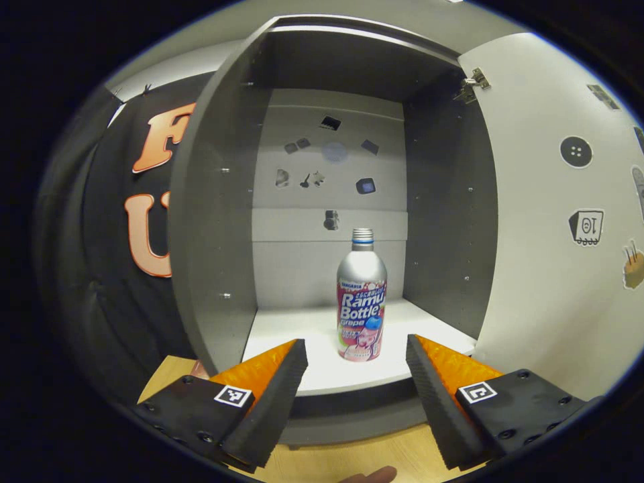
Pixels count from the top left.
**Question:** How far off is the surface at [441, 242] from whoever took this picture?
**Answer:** about 0.356 m

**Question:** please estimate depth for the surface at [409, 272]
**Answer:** about 0.466 m

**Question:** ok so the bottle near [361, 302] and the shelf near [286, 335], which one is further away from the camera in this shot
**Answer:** the shelf

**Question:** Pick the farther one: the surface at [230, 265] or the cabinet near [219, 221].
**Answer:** the surface at [230, 265]

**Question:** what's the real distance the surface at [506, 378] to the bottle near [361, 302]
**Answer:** about 0.183 m

